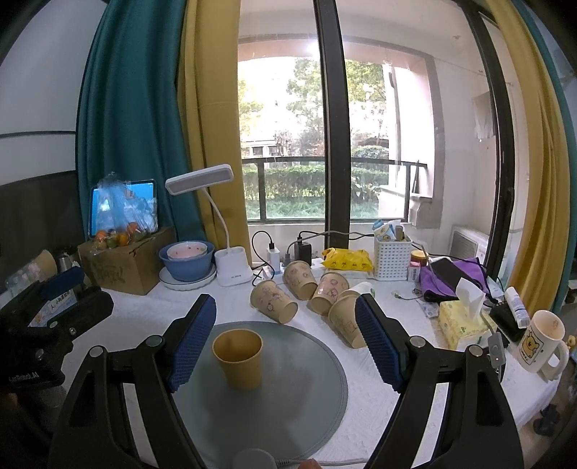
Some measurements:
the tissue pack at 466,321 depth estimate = 27.2 cm
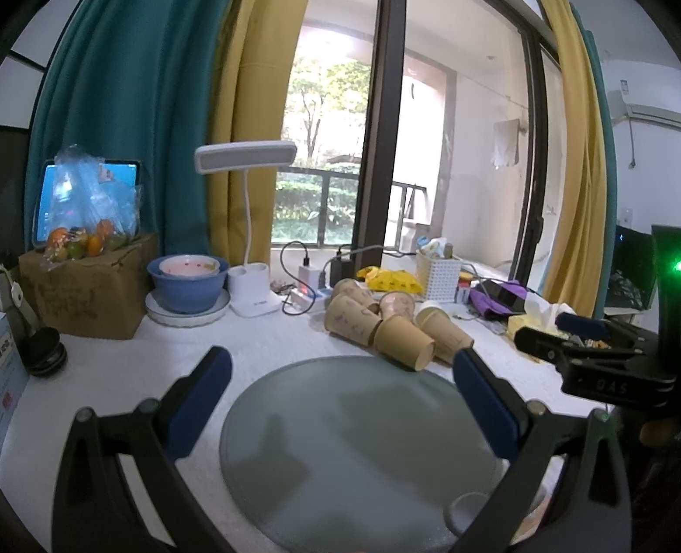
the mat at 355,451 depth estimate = 22.3 cm
